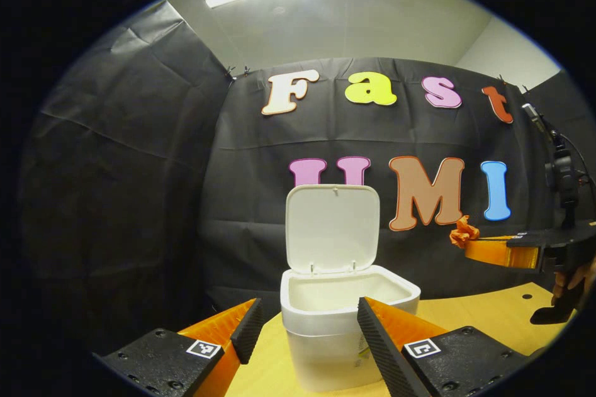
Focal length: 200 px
how wide the white bin lid at (331,210) is?
=> about 7.4 in
How far is the white bin lid at (331,210) from where the picture was taken?
=> about 14.9 in
